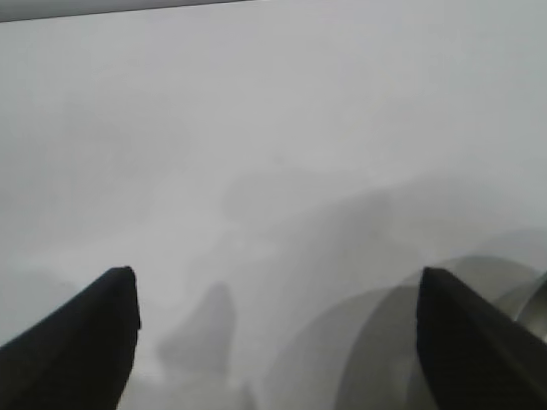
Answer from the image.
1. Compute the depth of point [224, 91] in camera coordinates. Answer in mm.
About 281 millimetres.
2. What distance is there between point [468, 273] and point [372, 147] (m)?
About 0.092 metres.
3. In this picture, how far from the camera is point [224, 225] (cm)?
About 26.0 centimetres.
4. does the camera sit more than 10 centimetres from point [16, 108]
Yep.
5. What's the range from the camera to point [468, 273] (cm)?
About 30.3 centimetres.
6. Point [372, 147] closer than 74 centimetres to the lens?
Yep.
